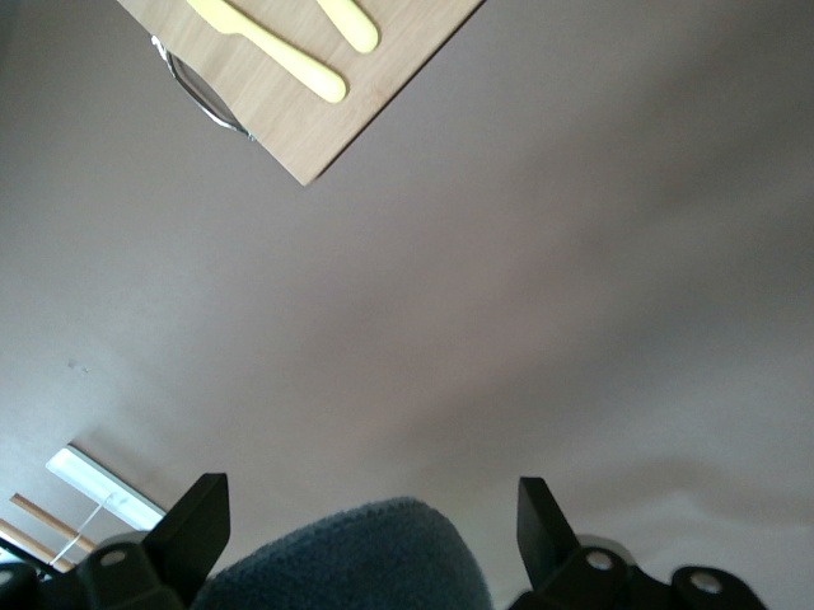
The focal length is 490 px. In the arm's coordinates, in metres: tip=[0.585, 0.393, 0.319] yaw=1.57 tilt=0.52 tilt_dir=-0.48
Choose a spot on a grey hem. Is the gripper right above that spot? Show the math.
Grey hem: at (363, 559)
Where the gripper would land: (487, 181)
Offset right in the image ≈ -0.001 m
Offset up in the image ≈ -0.017 m
Image right, in the arm's axes = (cos(yaw), sin(yaw)) = (cos(1.57), sin(1.57)) = (0.001, 1.000)
Image up, in the arm's axes = (-sin(yaw), cos(yaw)) = (-1.000, 0.001)
Move = offset right * image right + offset up * image up = -0.001 * (0.001, 1.000) + (-0.017) * (-1.000, 0.001) = (0.017, -0.001) m
Target = tip + move = (0.585, 0.393) + (0.017, -0.001) = (0.602, 0.392) m
Distance to move = sqrt(0.017^2 + (-0.001)^2) = 0.017 m
Lined up (within 0.02 m)? 0.017 < 0.02, so yes
